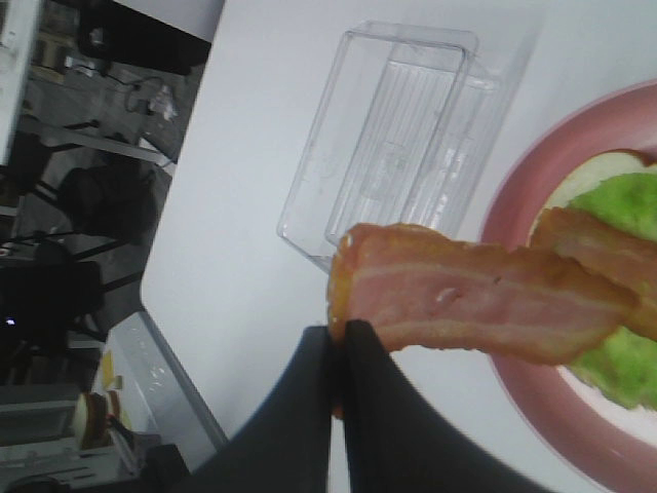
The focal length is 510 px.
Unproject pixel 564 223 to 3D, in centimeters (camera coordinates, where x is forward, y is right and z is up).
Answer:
(28.2, 12.9, 0.2)

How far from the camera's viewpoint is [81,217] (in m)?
2.42

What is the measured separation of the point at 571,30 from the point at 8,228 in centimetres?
509.5

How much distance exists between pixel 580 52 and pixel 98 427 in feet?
4.41

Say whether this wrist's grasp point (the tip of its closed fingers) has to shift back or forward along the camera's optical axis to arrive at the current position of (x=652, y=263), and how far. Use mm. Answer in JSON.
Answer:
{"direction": "forward", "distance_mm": 129}

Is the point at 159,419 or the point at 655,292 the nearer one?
the point at 655,292

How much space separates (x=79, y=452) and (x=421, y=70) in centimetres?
129.0

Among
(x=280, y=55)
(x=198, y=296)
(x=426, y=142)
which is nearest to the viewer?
(x=426, y=142)

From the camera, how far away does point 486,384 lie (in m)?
0.34

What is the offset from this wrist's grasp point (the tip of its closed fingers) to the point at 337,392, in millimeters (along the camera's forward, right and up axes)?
(-10, 2, -4)

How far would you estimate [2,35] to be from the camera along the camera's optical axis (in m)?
2.19

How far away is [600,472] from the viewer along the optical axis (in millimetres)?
257

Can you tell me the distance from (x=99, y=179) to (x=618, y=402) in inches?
99.14

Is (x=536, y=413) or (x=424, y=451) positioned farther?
(x=536, y=413)

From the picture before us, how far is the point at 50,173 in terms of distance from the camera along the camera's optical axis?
285.2cm

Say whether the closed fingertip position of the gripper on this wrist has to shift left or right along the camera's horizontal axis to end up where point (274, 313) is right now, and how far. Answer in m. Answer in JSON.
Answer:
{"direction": "left", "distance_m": 0.055}

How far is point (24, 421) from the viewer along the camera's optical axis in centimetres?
142.7

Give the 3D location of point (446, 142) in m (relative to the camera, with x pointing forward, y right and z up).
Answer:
(0.389, 0.089, 0.064)

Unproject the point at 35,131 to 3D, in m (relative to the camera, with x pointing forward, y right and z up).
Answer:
(2.177, -1.232, 0.399)

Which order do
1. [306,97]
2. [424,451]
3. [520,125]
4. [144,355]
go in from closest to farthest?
[424,451] → [520,125] → [306,97] → [144,355]

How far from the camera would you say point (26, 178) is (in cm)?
266.1

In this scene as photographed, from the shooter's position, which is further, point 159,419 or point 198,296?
point 159,419

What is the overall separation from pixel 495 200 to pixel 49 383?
3.43 meters

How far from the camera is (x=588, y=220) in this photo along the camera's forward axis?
27.5 cm

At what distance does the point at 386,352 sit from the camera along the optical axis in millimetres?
101

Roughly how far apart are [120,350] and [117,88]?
216.3 centimetres

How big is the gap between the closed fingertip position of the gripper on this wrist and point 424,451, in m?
0.05
